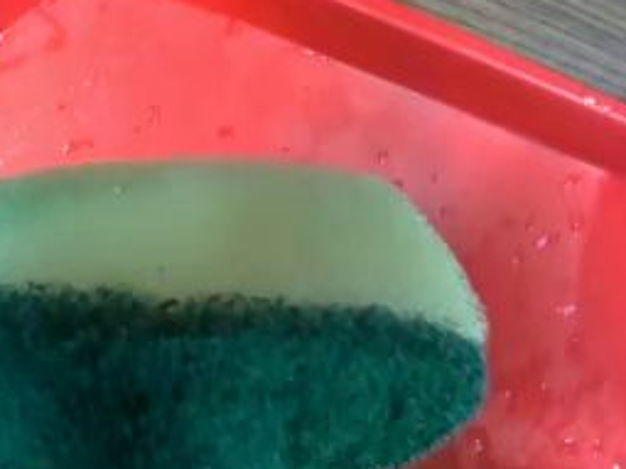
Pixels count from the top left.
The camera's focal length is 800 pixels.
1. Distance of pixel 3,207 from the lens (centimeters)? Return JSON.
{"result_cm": 7.3}
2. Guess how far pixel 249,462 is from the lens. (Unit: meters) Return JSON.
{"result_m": 0.072}
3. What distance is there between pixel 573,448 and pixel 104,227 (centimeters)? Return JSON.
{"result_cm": 23.4}
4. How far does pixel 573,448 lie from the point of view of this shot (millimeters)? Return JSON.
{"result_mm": 271}
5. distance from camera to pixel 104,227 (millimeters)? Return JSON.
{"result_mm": 72}
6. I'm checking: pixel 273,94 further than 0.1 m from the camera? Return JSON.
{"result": true}
